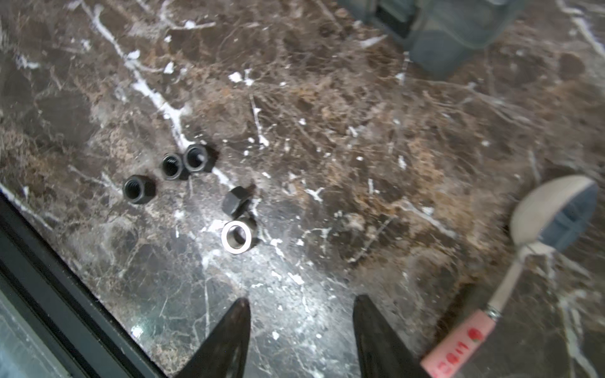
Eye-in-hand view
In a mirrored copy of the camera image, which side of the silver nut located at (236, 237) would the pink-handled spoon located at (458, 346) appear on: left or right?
Left
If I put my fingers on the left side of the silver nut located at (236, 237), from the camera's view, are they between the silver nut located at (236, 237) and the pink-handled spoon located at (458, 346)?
No
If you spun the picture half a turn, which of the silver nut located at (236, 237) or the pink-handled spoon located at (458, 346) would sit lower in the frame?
The silver nut
